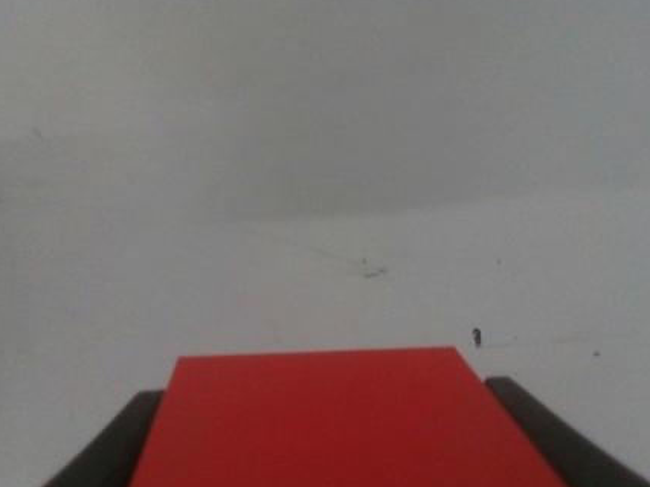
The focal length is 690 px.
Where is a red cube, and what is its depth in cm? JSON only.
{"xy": [362, 445], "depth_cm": 10.1}
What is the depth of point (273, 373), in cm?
12.8
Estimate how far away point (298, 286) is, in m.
0.175
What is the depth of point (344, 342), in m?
0.179
